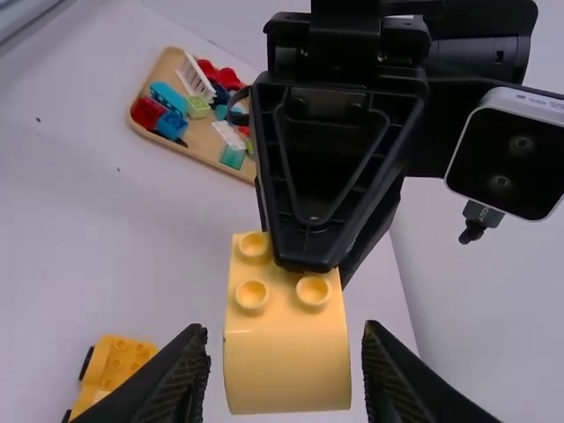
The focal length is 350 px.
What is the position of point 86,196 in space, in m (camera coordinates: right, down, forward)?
(-0.219, -0.021, 0.384)

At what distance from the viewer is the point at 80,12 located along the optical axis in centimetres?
56.8

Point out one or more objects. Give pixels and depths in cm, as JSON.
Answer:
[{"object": "block", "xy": [286, 371], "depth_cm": 8.5}]

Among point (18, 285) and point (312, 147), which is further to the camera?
point (18, 285)

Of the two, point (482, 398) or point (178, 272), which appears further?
point (482, 398)

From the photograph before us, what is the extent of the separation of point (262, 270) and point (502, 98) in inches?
4.60

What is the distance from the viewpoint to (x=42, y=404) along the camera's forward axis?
0.264 m

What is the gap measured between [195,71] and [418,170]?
1.711 ft

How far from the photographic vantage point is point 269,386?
8.6cm

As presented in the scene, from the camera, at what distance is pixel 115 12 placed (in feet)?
2.035

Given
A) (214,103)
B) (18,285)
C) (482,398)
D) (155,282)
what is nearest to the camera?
(18,285)

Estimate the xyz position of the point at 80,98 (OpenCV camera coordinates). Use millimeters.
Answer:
(-273, -158, 461)

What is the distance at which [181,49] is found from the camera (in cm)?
63.5

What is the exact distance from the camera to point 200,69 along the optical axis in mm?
594

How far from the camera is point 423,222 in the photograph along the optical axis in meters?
0.650

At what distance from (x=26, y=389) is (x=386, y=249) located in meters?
0.548

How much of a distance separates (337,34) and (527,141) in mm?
83

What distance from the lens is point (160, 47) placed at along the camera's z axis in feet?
2.082
